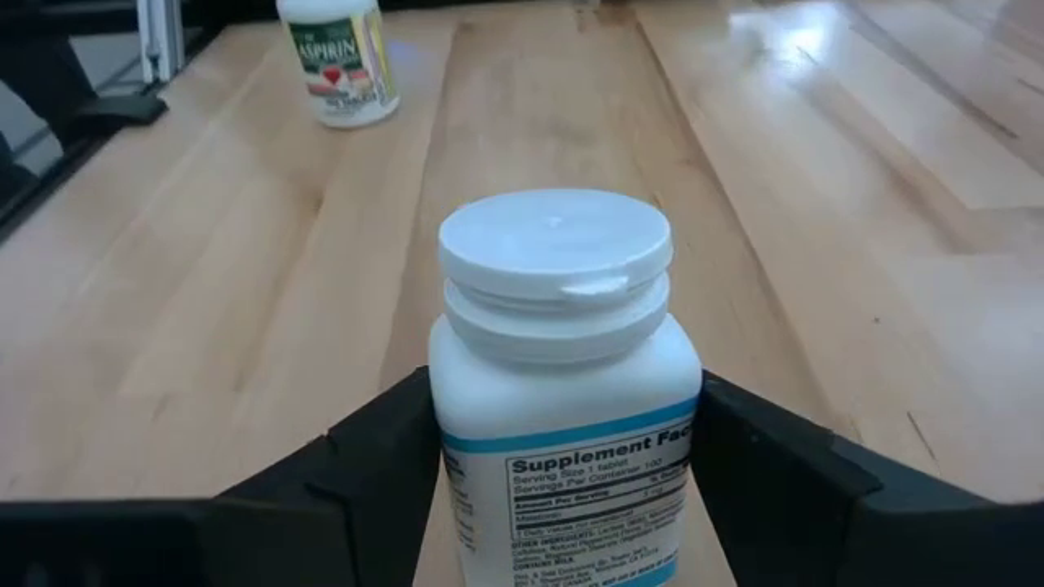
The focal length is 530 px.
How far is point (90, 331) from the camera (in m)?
0.20
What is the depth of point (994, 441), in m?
0.14
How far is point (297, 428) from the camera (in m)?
0.16
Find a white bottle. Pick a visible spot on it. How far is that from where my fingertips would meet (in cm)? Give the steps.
Where the fingertips would meet: at (570, 387), depth ≈ 10.9 cm
White bottle: at (555, 392), depth ≈ 7.6 cm
Forward = object depth − fingertip depth = 7.6 − 10.9 = -3.3 cm
Right of the fingertips ≈ -0.5 cm
Down from the fingertips ≈ -0.5 cm
Distance = √(forward² + right² + down²) = √((-3.3)² + (-0.5)² + (-0.5)²) = 3.4 cm
